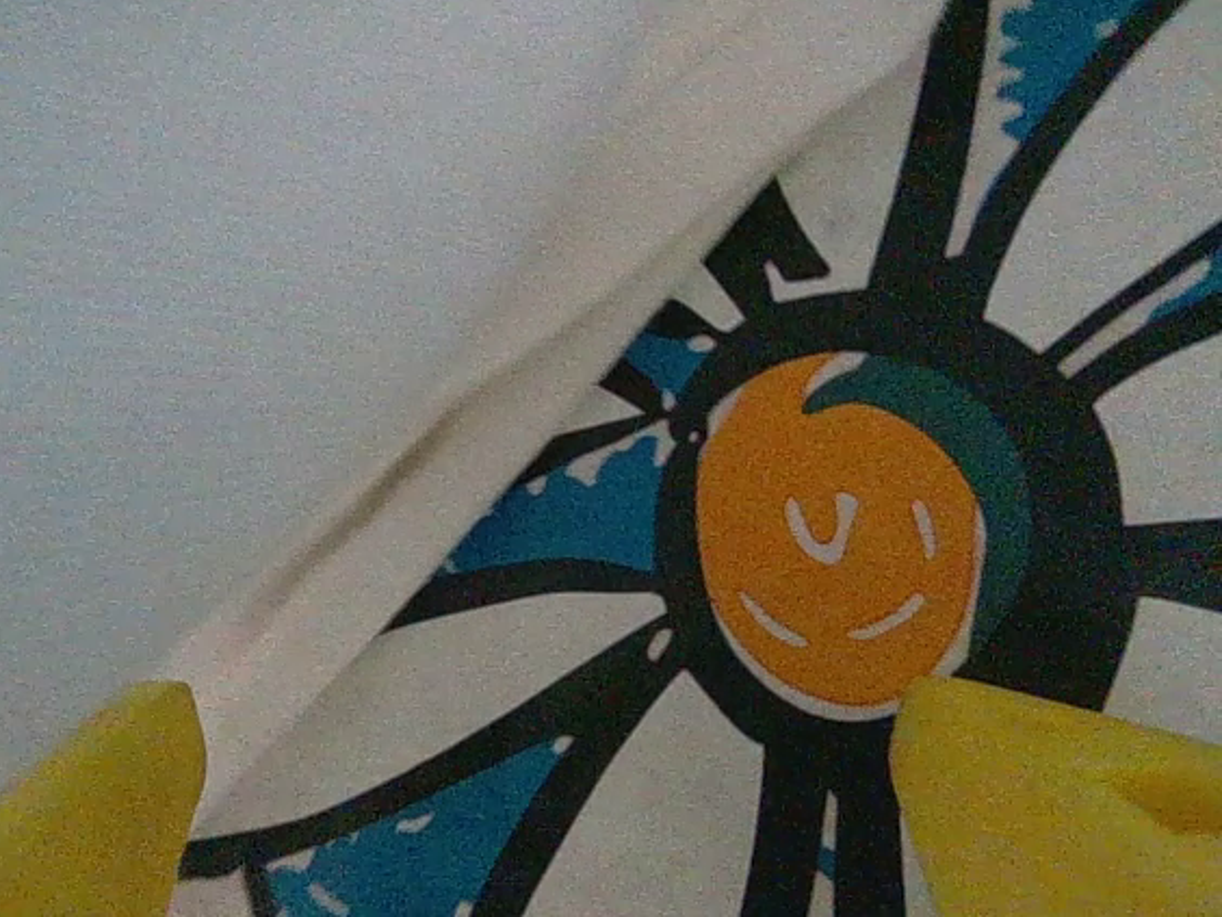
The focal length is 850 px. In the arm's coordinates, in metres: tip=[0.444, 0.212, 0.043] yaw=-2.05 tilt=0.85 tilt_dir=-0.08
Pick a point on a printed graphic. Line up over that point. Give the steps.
Printed graphic: pixel (843, 527)
Spot straight below the gripper: (629, 710)
Error right in the image ≈ 0.031 m
Error up in the image ≈ 0.023 m
Image right, in the arm's axes = (cos(yaw), sin(yaw)) = (cos(-2.05), sin(-2.05)) = (-0.461, -0.887)
Image up, in the arm's axes = (-sin(yaw), cos(yaw)) = (0.887, -0.461)
Move = error right · image right + error up · image up = 0.031 · (-0.461, -0.887) + 0.023 · (0.887, -0.461) = (0.006, -0.038) m
New position = tip + move = (0.444, 0.212) + (0.006, -0.038) = (0.450, 0.174) m
Distance to move = √(0.006² + (-0.038)²) = 0.038 m
Lined up before moving (within 0.02 m)? 0.038 ≥ 0.02, so no
